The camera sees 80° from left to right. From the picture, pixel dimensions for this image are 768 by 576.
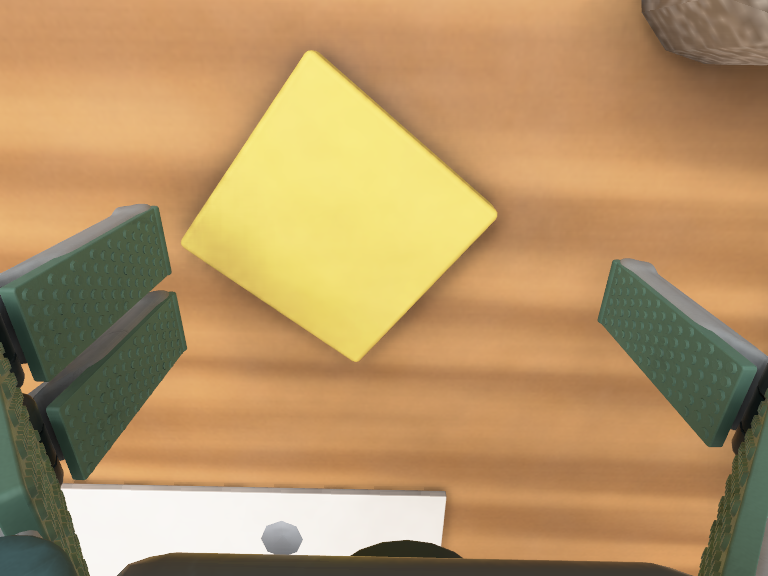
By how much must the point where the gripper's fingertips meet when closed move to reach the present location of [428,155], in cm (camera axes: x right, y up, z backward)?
(1.6, 5.2, -0.8)

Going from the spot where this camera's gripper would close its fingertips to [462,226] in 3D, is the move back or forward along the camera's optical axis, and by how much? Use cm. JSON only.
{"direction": "forward", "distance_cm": 2.0}

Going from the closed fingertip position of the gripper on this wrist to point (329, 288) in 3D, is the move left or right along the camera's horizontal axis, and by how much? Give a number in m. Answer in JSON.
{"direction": "left", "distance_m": 0.027}

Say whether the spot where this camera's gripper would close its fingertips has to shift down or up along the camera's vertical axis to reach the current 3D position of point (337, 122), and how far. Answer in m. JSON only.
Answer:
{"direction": "up", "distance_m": 0.063}

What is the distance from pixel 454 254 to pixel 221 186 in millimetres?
102

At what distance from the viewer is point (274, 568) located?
2.3 centimetres

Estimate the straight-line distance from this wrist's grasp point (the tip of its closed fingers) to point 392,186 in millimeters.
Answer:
43

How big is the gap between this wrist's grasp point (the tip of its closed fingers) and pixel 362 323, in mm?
46

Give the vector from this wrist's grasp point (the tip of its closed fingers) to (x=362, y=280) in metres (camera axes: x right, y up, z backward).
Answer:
(-0.012, 0.003, -0.031)

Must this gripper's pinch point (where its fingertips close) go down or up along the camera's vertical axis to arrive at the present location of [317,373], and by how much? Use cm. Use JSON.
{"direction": "down", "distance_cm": 4.7}

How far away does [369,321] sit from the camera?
0.22 metres

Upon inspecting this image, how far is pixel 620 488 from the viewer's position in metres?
0.28

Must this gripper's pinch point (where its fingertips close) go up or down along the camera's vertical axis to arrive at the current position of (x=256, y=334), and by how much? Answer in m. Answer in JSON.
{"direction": "down", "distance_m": 0.025}

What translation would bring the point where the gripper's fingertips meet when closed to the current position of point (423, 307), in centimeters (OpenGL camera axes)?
(1.8, -1.0, -5.4)

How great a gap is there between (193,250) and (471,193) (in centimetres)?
12.3

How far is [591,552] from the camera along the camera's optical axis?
0.31 m

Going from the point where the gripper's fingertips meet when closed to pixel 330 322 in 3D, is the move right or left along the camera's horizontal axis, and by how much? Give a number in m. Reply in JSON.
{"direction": "left", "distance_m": 0.027}

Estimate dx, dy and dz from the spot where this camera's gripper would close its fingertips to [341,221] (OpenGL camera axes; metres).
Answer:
(-0.020, 0.028, -0.019)

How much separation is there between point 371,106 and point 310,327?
10.2cm

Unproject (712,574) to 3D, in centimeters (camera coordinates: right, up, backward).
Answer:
(4.7, -4.1, -6.6)
